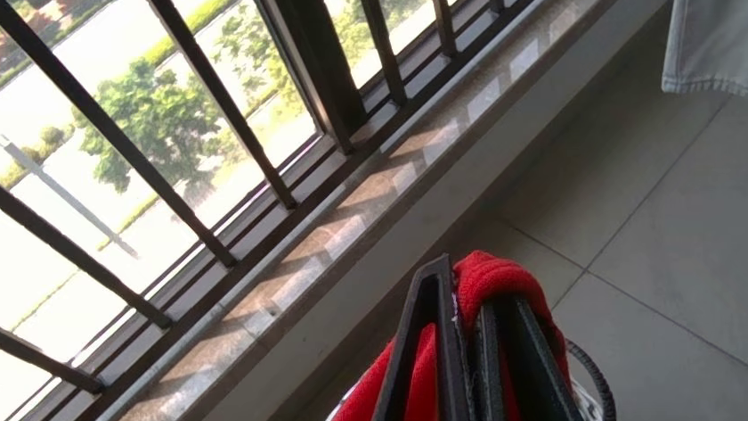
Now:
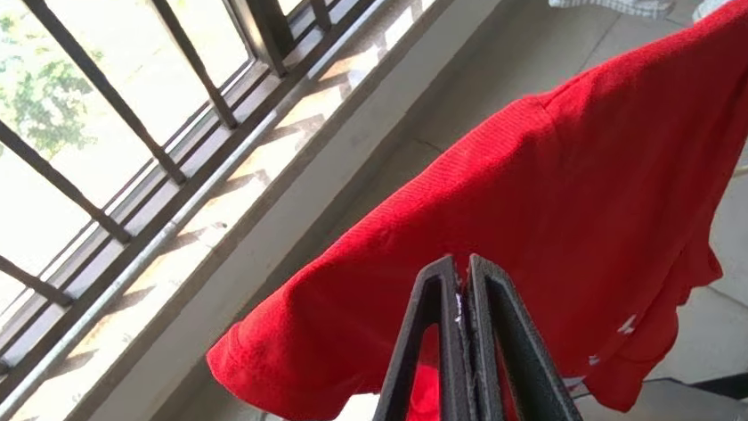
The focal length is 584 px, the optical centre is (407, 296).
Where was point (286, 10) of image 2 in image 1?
[359, 83]
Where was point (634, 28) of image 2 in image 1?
out of view
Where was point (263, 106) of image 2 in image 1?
[325, 185]
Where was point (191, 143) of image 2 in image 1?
[244, 224]
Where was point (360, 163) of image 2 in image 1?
[431, 243]
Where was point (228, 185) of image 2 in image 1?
[282, 268]
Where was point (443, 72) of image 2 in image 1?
[530, 147]
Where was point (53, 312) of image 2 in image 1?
[82, 398]
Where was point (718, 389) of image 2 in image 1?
out of view
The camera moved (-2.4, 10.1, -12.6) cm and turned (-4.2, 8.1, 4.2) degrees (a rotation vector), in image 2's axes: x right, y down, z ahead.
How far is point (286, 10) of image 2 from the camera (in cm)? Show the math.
In image 1: (359, 83)
Lens distortion: small
With the camera's turn undone = (359, 83) rotated by (4.2, -8.1, -4.2) degrees = (253, 35)
Disparity in x = 253 - 286 = -33 px
Pixels from centre = 253 - 407 = -154 px
Depth = (focal length * move right - pixels from centre * move ahead) / disparity = (584 * (-2.4) - (-154) * (-12.6)) / (-33) = (-1401.6 - 1940.4) / (-33) = -3342 / (-33) = 101.3 cm
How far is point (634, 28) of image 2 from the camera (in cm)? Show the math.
In image 1: out of view, so can't triangulate
Estimated depth ~ 144.7 cm
